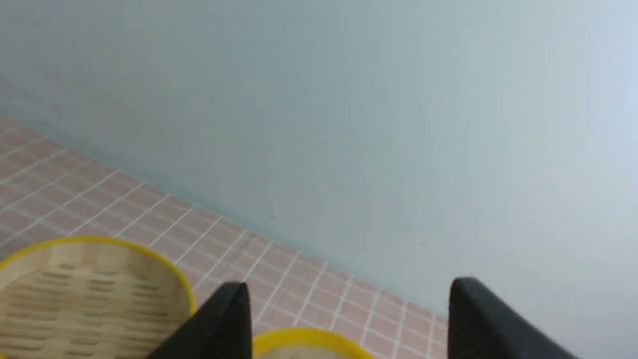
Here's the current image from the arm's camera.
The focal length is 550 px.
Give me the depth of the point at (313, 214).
87.0 centimeters

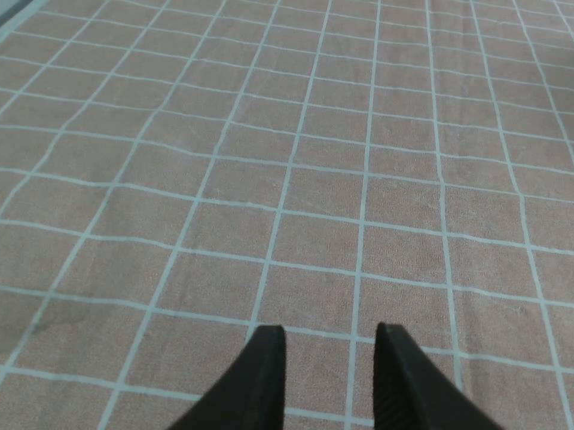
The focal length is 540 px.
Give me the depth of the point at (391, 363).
9.6 centimeters

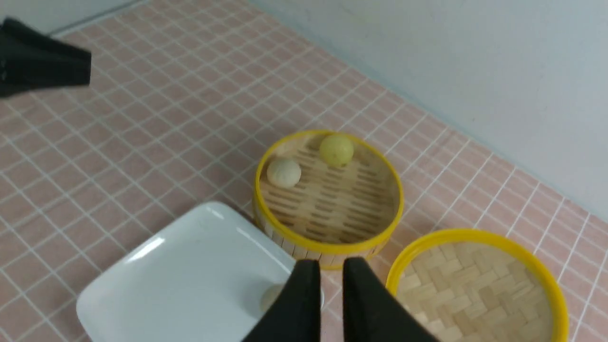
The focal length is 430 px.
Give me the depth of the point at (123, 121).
73.2 centimeters

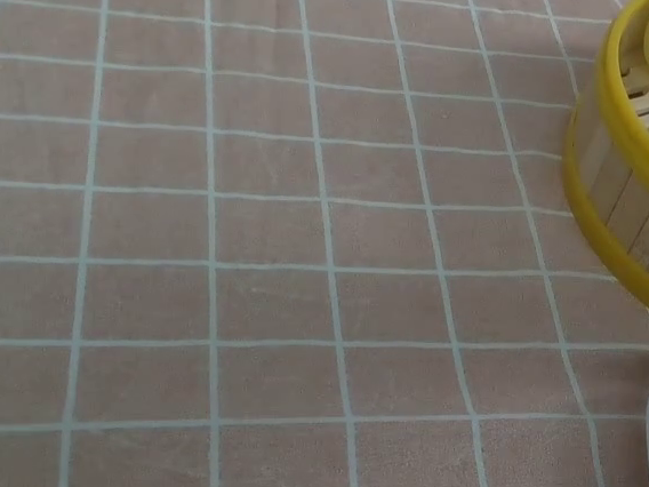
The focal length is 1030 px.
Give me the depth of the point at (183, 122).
47.1 centimeters

